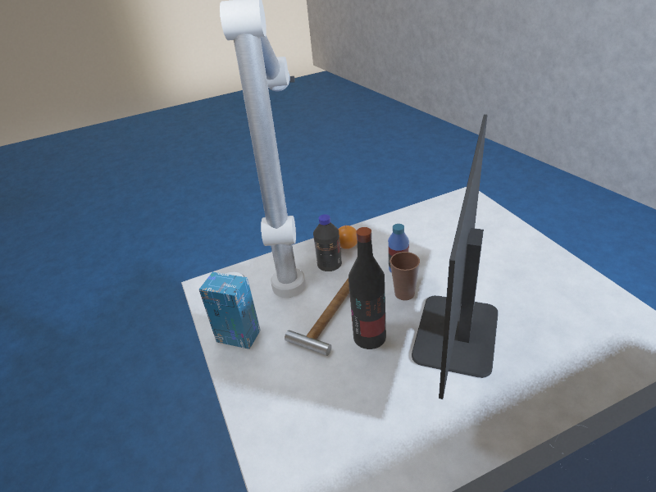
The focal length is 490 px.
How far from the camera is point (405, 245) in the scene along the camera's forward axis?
4.072 ft

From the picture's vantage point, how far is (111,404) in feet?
7.192

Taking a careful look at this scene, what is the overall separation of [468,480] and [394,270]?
18.76 inches

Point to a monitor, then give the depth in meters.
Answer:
[484, 329], 1.104 meters

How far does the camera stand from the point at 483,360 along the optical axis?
103.5 centimetres

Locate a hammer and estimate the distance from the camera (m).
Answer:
(320, 325), 1.139 m

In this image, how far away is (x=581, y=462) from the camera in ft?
1.591

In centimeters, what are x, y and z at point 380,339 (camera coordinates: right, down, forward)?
(11.7, 20.8, 109.0)

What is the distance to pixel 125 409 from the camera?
216.4 centimetres

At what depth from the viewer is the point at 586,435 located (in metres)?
0.469

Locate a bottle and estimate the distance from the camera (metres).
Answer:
[367, 295], 1.001 metres

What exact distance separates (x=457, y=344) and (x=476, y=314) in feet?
0.358

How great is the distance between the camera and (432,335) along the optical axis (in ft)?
3.617

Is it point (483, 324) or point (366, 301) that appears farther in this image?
point (483, 324)

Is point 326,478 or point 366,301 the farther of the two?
point 366,301

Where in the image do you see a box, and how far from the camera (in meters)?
(230, 309), 1.063 meters

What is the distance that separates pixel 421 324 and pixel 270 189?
1.538 feet

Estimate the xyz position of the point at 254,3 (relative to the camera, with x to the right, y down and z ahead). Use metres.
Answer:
(-0.136, -0.448, 0.899)

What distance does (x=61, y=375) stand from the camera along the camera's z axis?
2.353m

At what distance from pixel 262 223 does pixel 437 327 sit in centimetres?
47.5
